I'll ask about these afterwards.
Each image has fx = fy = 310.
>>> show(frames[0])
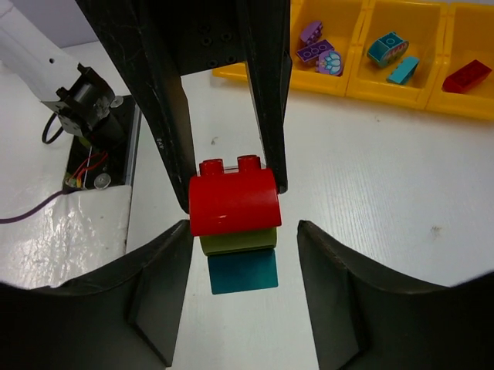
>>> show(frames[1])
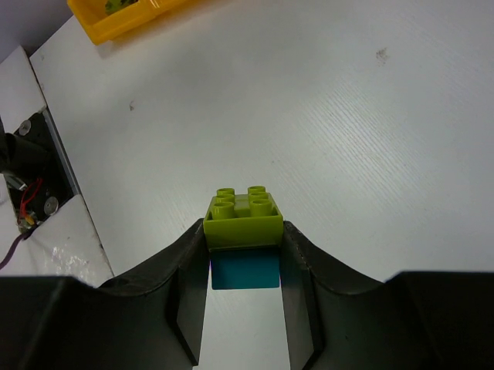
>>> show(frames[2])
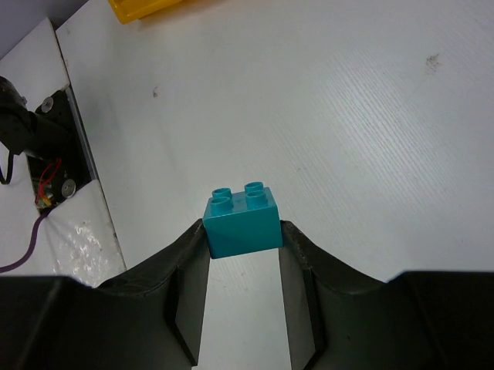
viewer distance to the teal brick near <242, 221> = 5.0 inches.
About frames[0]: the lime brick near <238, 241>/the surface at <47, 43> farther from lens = The surface at <47, 43>.
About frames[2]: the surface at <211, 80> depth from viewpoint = 16.4 inches.
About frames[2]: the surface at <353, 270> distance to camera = 3.3 inches.
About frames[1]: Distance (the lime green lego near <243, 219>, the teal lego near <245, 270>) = 1.0 inches.
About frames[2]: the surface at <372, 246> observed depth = 11.8 inches.
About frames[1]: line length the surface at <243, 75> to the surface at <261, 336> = 12.7 inches.
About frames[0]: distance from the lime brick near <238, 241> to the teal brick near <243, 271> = 0.8 inches.
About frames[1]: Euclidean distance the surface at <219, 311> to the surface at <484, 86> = 14.5 inches.
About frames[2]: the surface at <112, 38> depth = 20.2 inches.
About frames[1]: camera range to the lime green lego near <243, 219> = 4.7 inches.
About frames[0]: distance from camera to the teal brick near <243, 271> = 5.4 inches.
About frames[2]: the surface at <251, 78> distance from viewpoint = 15.4 inches.
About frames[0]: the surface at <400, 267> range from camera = 15.2 inches.
